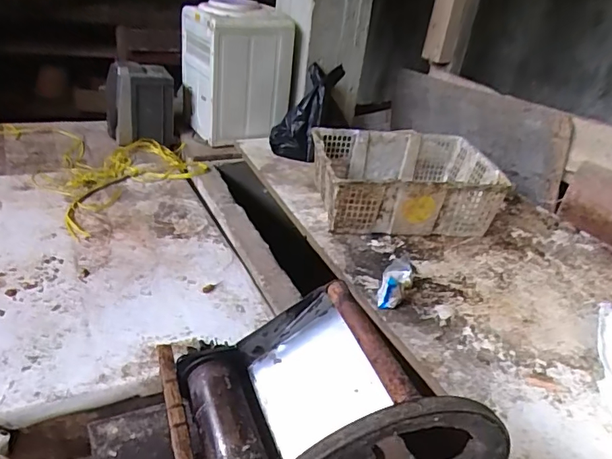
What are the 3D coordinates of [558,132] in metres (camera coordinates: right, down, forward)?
(0.732, -0.281, 1.453)

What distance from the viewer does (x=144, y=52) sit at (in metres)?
2.358

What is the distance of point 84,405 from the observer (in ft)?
2.580

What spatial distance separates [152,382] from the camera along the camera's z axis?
833mm

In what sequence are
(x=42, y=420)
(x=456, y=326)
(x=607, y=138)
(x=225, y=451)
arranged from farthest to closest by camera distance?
1. (x=607, y=138)
2. (x=456, y=326)
3. (x=42, y=420)
4. (x=225, y=451)

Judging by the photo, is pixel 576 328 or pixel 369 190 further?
pixel 369 190

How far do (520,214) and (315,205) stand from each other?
63.3 centimetres

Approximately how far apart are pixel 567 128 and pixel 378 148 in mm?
532

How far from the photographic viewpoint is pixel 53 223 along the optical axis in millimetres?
1188

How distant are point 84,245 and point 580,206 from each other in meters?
1.371

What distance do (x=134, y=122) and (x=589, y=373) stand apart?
56.72 inches

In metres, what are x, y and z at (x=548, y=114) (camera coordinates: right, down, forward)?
(0.712, -0.339, 1.472)

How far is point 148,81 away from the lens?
155.6cm

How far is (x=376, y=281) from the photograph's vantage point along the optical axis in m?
1.098

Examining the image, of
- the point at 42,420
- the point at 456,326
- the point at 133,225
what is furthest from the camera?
the point at 133,225

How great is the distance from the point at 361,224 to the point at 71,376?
76.0cm

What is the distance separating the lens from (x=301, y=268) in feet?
4.099

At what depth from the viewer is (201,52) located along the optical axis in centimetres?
160.6

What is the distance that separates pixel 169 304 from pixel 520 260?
87.7cm

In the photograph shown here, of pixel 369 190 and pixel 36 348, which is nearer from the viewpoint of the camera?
pixel 36 348

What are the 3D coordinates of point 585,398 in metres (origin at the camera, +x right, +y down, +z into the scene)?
(0.488, 0.296, 0.877)

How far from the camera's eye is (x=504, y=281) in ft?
3.849
